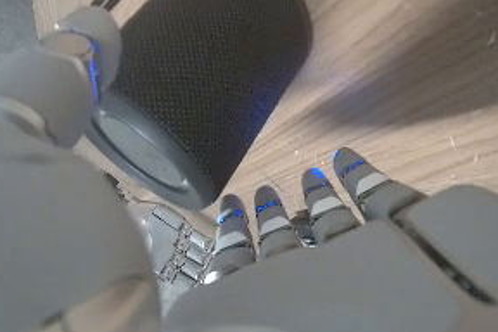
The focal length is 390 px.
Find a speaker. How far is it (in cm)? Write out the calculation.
Position in the image: (217, 37)
Edges: (128, 22), (271, 113)
Size in the image = √((271 - 128)² + (113 - 22)²) = 169 px
True size ≈ 7.2 cm
Depth = focal length · true size / size in the image = 390 · 7.2 / 169 = 16.6 cm
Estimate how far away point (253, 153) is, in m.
0.36
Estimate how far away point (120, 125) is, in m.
0.15
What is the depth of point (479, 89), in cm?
18.1
